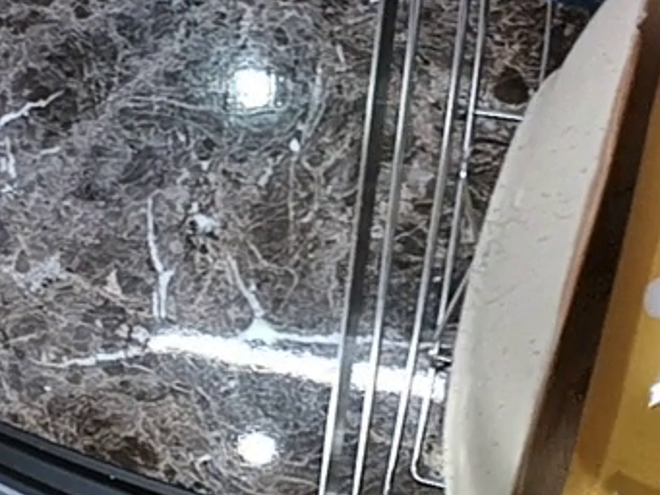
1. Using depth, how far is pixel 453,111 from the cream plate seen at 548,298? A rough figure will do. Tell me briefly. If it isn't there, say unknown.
About 21 cm.
